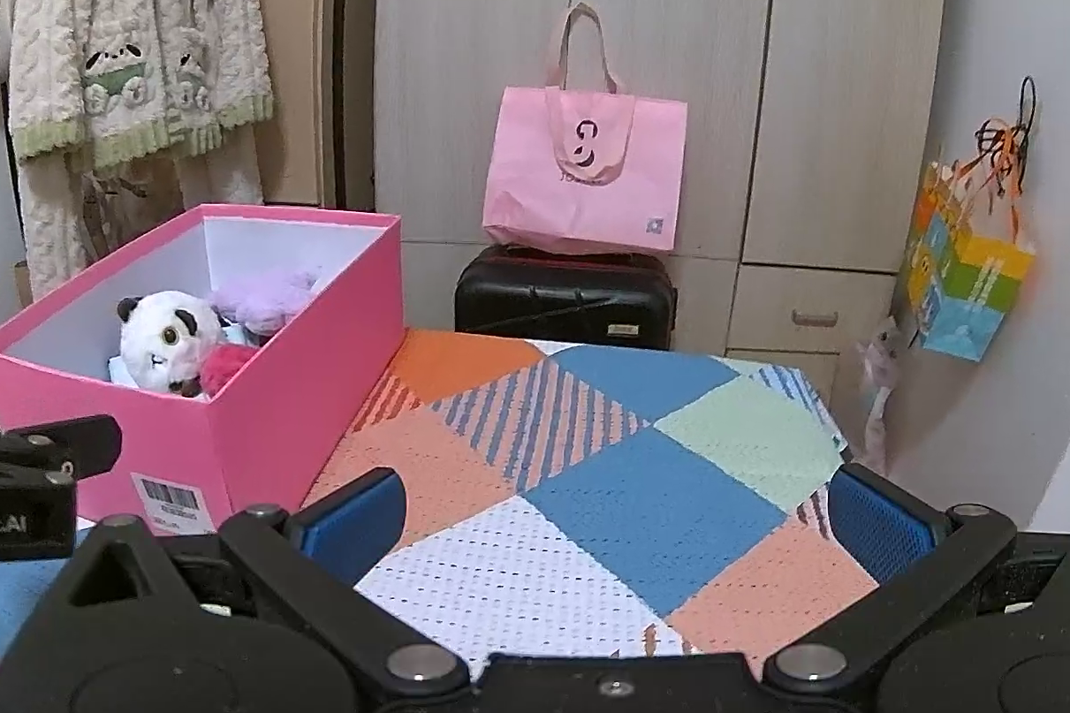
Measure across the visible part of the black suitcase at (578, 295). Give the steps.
Physical size ≈ 35.9 cm
Endpoints: (456, 286), (677, 304)
Size in pixels = √((677 − 456)² + (304 − 286)²) = 222 px
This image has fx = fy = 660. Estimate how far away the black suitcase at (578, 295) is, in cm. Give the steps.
Depth = focal length × physical size / size in pixels = 660 × 35.9 / 222 = 106.7 cm
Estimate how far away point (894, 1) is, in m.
1.04
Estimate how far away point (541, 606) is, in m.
0.31
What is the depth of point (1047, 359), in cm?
73.8
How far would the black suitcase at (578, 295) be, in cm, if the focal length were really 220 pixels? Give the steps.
Depth = focal length × physical size / size in pixels = 220 × 35.9 / 222 = 35.6 cm
